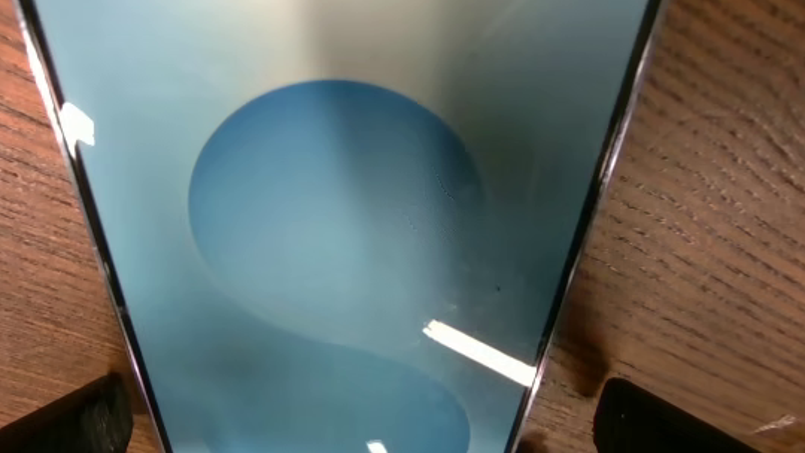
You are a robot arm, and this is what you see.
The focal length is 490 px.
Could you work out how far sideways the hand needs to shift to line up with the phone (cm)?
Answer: left: 0.4 cm
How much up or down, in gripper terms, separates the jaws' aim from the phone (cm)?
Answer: up: 5.6 cm
